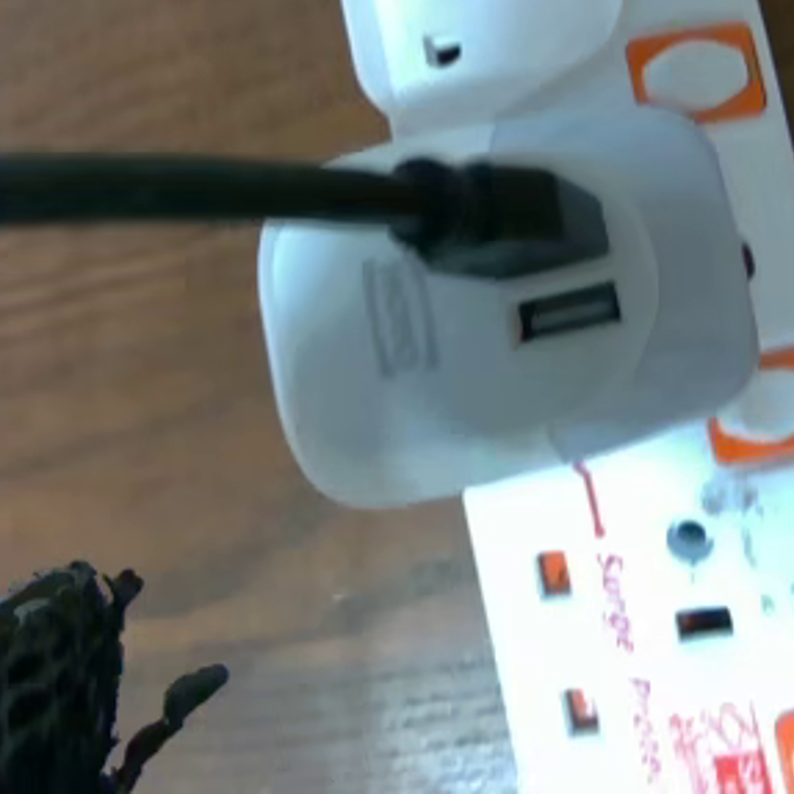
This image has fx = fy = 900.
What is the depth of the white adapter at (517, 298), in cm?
12.1
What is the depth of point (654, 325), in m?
0.112
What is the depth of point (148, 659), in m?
0.191
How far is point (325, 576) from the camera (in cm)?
18.3
